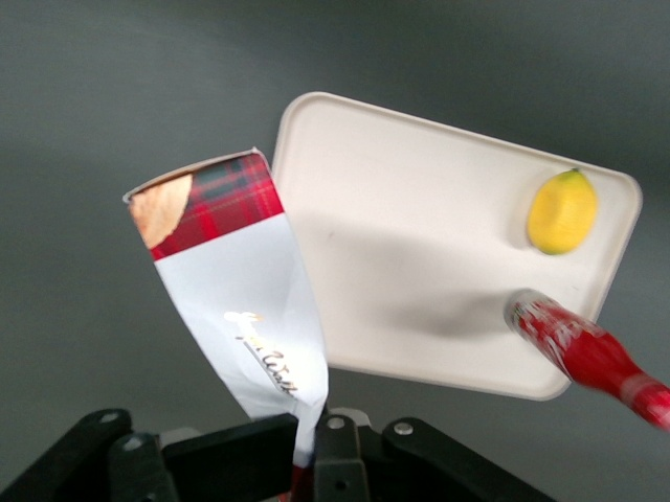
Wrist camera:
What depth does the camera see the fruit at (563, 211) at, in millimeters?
383 mm
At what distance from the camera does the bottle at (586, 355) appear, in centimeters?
30.5 cm
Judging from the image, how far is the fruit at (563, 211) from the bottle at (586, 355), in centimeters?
14.3 cm
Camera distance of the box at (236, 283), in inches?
4.9 in
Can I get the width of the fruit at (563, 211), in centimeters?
6.1 cm
